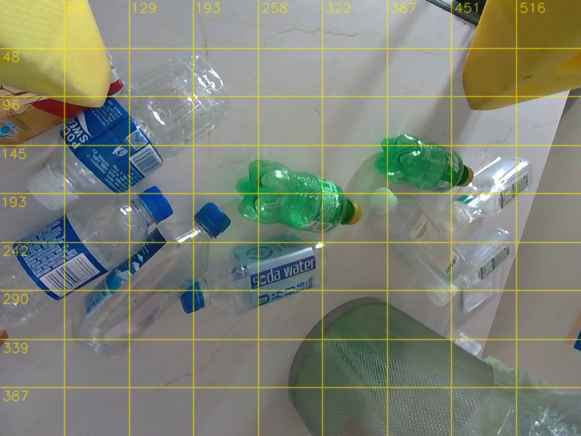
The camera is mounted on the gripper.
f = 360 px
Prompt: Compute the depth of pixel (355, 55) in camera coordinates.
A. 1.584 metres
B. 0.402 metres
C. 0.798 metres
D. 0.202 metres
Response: B. 0.402 metres

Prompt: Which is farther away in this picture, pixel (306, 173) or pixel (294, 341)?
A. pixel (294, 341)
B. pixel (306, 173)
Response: A. pixel (294, 341)

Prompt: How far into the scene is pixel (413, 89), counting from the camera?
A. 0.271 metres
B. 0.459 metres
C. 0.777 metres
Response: B. 0.459 metres

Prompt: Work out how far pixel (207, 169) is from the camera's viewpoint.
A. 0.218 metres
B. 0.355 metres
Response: B. 0.355 metres

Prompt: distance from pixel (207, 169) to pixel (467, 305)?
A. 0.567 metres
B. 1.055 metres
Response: A. 0.567 metres

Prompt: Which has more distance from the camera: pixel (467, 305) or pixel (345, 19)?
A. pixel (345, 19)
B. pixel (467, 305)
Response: B. pixel (467, 305)

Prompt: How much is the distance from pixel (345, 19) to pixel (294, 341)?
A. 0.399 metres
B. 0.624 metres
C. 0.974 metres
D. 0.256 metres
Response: A. 0.399 metres

